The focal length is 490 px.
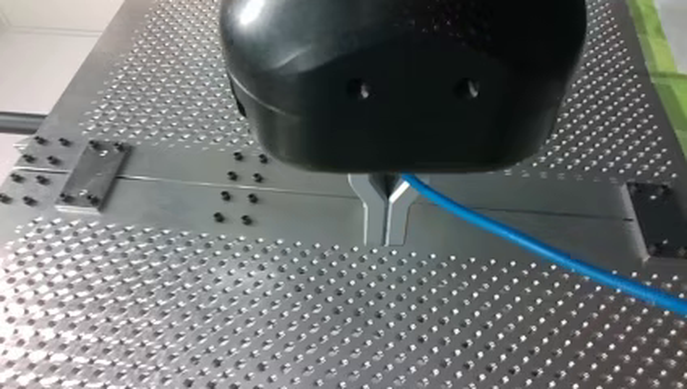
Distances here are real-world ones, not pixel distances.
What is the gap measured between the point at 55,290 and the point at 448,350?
376 millimetres

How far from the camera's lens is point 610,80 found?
674 mm

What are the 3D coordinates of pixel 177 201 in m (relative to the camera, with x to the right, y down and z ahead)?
(-0.189, -0.009, 0.544)

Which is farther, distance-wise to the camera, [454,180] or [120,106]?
[120,106]

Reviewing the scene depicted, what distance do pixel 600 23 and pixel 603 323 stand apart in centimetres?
51.2

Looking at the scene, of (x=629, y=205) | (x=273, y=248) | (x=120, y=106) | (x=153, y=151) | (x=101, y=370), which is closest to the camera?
(x=101, y=370)

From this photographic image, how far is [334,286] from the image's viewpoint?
1.582 feet

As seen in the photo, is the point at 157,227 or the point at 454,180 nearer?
the point at 157,227

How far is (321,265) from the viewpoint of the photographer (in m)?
0.496

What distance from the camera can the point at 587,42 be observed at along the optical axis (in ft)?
2.385

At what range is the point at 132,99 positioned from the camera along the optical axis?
2.113 feet

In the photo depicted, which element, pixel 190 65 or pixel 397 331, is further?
pixel 190 65

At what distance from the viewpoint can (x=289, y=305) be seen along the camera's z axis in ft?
1.539

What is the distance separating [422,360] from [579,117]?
389 mm

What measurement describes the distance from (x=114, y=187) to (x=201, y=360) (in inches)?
9.39

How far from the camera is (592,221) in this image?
1.747 feet

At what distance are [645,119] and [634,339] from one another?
316 mm

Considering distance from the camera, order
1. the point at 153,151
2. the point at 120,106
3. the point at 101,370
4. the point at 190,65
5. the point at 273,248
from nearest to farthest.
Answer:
the point at 101,370 < the point at 273,248 < the point at 153,151 < the point at 120,106 < the point at 190,65

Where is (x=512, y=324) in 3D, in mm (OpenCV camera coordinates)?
(153, 107, 461)

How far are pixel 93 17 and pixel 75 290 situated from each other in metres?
1.647

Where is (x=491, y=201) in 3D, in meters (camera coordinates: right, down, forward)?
(0.158, -0.009, 0.547)

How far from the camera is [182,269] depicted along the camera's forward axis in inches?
19.35

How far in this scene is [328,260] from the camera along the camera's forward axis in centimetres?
50.0
